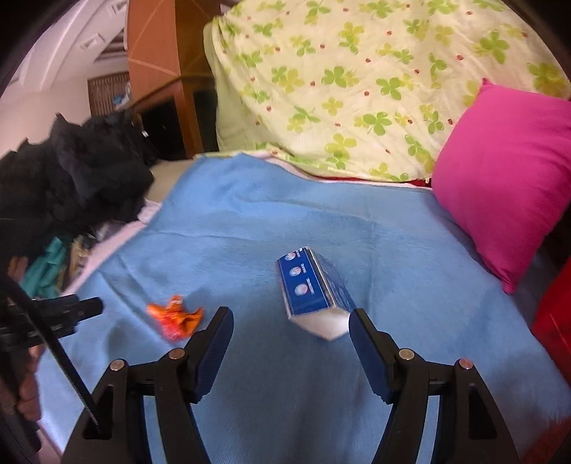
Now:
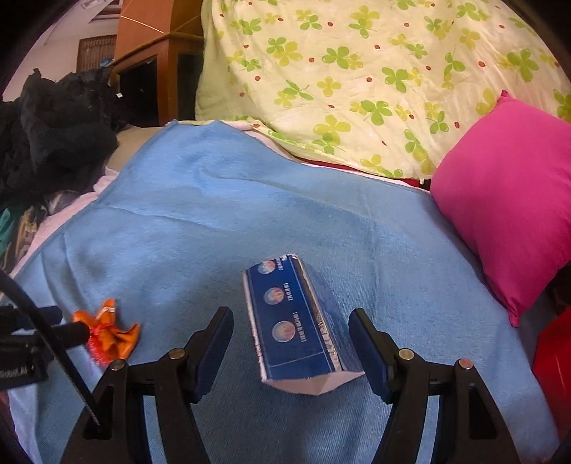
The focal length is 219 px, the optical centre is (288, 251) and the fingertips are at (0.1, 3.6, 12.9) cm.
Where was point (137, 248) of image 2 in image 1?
[192, 260]
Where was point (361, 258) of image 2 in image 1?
[363, 249]
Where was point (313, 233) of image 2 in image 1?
[327, 236]
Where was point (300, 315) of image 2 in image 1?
[311, 279]
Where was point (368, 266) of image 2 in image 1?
[367, 254]
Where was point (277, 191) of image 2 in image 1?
[297, 208]
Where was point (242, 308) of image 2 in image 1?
[277, 286]
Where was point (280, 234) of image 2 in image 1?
[302, 239]
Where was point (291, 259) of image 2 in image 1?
[305, 250]
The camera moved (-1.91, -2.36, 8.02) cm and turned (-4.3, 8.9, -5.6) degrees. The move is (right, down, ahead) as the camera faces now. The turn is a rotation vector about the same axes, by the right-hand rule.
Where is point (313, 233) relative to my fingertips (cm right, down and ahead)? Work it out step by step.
Match in image 1: (327, 236)
Lens distortion: small
Corrected for the turn = (327, 236) rotated by (4.3, -8.9, 5.6) degrees = (295, 222)
Disparity in x = 295 - 313 = -18 px
Pixels from centre = 295 - 288 = 7 px
Depth = (focal length * move right - pixels from centre * move ahead) / disparity = (219 * (-1.91) - 7 * 8.02) / (-18) = (-418.29 - 56.14) / (-18) = -474.43 / (-18) = 26.4 cm
Right of the camera = (x - centre x) * depth / focal length = (313 - 288) * 26.4 / 219 = 3.0 cm
Down from the camera = (y - centre y) * depth / focal length = (233 - 251) * 26.4 / 219 = -2.2 cm
From the fingertips = (right, down, depth) - fingertips = (3.0, -2.2, 26.4) - (0.1, 3.6, 12.9) = (2.9, -5.8, 13.5) cm
Would closing now pinch that exact spot? no
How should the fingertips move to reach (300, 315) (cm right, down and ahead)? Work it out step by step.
Match in image 1: (311, 279)
Lens distortion: small
Corrected for the turn = (311, 279) rotated by (4.3, -8.9, 5.6) degrees = (275, 263)
Disparity in y = 263 - 315 = -52 px
Pixels from centre = 263 - 251 = 12 px
Depth = (focal length * move down - pixels from centre * move ahead) / disparity = (219 * (-2.36) - 12 * 8.02) / (-52) = (-516.84 - 96.24) / (-52) = -613.08 / (-52) = 11.8 cm
Right of the camera = (x - centre x) * depth / focal length = (300 - 288) * 11.8 / 219 = 0.6 cm
Down from the camera = (y - centre y) * depth / focal length = (315 - 251) * 11.8 / 219 = 3.4 cm
From the fingertips = (right, down, depth) - fingertips = (0.6, 3.4, 11.8) - (0.1, 3.6, 12.9) = (0.5, -0.2, -1.1) cm
Would closing now pinch that exact spot? yes
